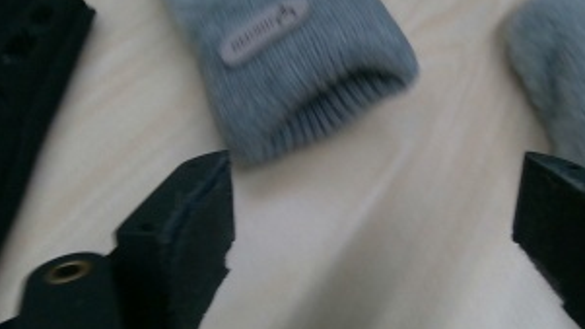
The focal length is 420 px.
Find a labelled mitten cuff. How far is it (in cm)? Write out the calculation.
Pixel: (300, 65)
Endpoints: (211, 98), (385, 11)
Apparent size = sqrt((385 - 211)^2 + (98 - 11)^2) = 195 px
Physical size: about 7.3 cm
Depth = focal length * physical size / apparent size = 420 * 7.3 / 195 = 15.7 cm
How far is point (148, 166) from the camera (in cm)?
16.7
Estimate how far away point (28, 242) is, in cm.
14.8
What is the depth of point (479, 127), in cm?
19.0
